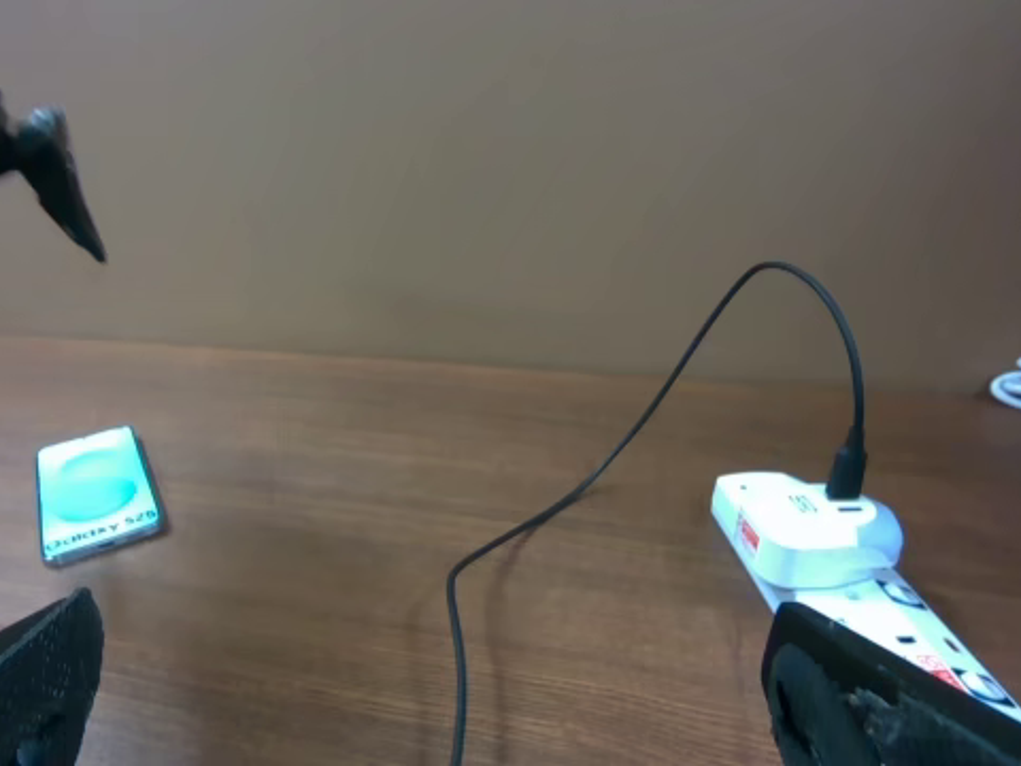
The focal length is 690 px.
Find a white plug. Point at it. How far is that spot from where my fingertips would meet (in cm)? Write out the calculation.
Where the fingertips would meet: at (432, 634), depth ≈ 9.5 cm
White plug: at (811, 541), depth ≈ 31.6 cm
Forward = object depth - fingertip depth = 31.6 - 9.5 = 22.1 cm
Right of the fingertips ≈ 17.4 cm
Down from the fingertips ≈ 3.9 cm
Straight-line distance = √(forward² + right² + down²) = √(22.1² + 17.4² + 3.9²) = 28.4 cm
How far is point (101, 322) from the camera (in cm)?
71.8
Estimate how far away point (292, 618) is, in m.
0.353
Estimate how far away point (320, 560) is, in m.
0.395
